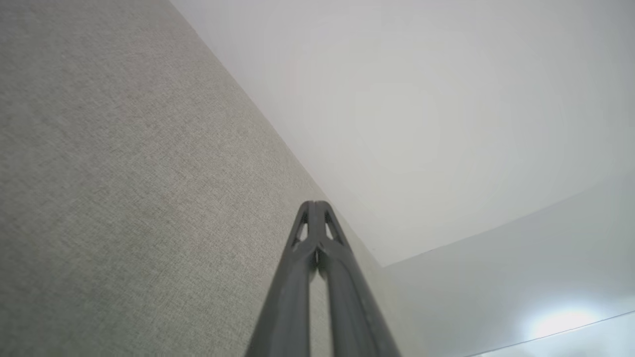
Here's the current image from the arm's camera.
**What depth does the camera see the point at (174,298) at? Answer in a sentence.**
The point at (174,298) lies at roughly 16.6 centimeters from the camera.

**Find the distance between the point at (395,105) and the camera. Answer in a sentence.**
The distance between the lens and the point at (395,105) is 57.1 centimeters.

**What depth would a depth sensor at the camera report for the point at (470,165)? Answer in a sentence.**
Along the camera's viewing axis, the point at (470,165) is 63.1 centimeters out.

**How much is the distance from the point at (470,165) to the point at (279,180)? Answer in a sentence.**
The distance separating the point at (470,165) and the point at (279,180) is roughly 53.0 centimeters.

